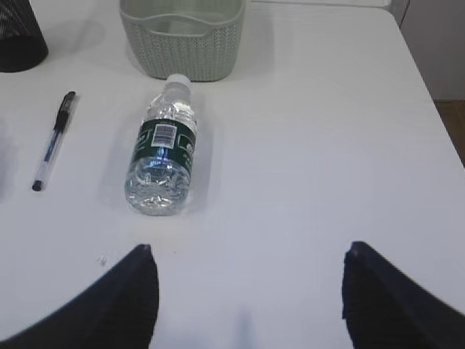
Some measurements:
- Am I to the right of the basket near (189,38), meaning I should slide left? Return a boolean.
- True
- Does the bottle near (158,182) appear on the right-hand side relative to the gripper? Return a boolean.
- False
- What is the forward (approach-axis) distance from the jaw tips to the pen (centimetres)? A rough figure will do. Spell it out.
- Thirty-six centimetres.
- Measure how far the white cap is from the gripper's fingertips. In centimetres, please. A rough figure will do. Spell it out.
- Thirty-eight centimetres.
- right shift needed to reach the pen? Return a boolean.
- False
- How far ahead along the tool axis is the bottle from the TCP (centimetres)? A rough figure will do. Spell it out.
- Twenty-two centimetres.
